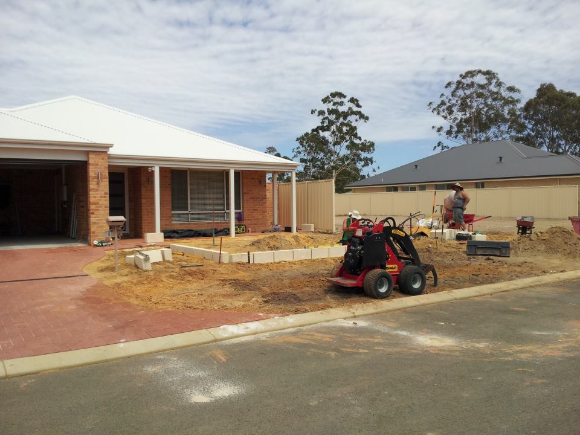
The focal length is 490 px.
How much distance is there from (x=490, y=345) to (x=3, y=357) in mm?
5297

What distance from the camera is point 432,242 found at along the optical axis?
48.2 ft

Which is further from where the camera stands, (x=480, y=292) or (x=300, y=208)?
(x=300, y=208)

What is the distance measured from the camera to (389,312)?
7.24 m

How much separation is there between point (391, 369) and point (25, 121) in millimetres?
14621

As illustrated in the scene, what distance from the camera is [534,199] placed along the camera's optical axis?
27.8 meters

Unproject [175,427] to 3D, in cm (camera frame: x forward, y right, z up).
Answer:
(360, -85, -156)

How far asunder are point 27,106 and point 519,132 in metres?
49.3

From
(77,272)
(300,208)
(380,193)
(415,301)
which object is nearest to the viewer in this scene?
(415,301)

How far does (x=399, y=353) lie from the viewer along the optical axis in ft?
17.3

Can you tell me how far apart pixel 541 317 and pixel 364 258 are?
261cm

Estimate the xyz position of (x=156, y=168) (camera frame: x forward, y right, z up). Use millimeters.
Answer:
(15445, -4235, 1546)

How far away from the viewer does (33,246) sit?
1387cm

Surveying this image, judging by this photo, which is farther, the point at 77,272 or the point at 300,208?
the point at 300,208

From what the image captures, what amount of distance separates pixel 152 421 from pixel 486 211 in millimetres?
29568

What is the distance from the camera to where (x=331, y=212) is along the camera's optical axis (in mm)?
18906

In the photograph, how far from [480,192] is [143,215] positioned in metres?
21.7

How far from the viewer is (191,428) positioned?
11.8 ft

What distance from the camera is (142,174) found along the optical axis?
16.5m

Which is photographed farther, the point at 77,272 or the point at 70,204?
the point at 70,204

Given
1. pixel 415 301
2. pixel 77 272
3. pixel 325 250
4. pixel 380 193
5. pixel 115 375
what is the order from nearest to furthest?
1. pixel 115 375
2. pixel 415 301
3. pixel 77 272
4. pixel 325 250
5. pixel 380 193

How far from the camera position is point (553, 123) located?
50.8 m

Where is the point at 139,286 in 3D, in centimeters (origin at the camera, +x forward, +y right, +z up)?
(860, -266, -121)
